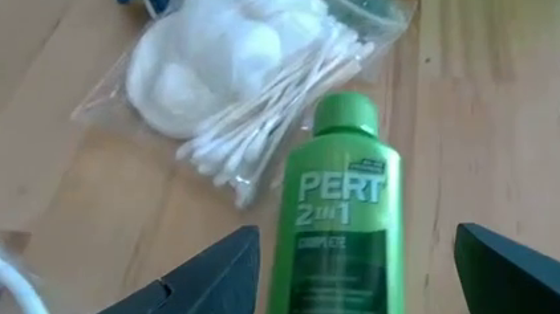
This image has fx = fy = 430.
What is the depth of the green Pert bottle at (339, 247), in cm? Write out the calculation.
Physical size ≈ 3.5 cm
Endpoints: (276, 247), (402, 247)
Apparent size = 402 - 276 = 126 px
Depth = focal length * physical size / apparent size = 430 * 3.5 / 126 = 11.9 cm
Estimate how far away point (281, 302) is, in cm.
11.0
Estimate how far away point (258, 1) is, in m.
0.165
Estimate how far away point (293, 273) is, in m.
0.113
